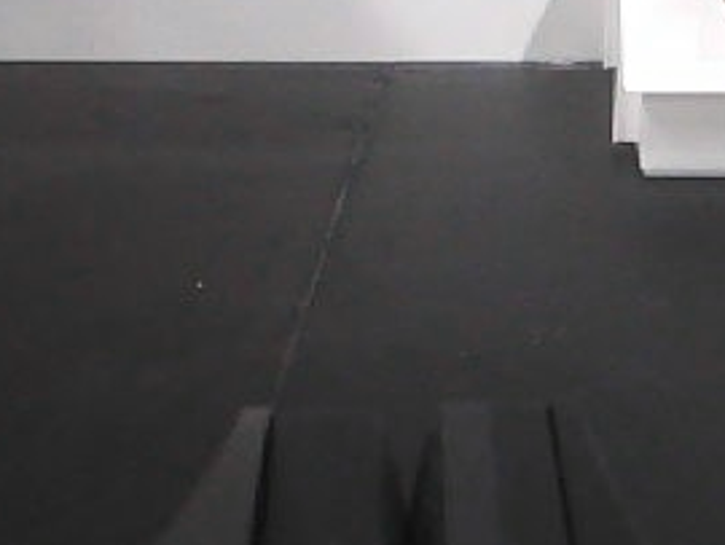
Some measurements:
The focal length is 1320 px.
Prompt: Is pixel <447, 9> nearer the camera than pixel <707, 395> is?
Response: no

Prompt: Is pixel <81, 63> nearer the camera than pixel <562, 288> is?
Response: no

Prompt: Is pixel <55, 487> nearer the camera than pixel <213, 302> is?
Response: yes

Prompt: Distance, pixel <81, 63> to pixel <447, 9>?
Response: 9.9 inches

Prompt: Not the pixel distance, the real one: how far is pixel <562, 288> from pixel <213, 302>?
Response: 5.9 inches

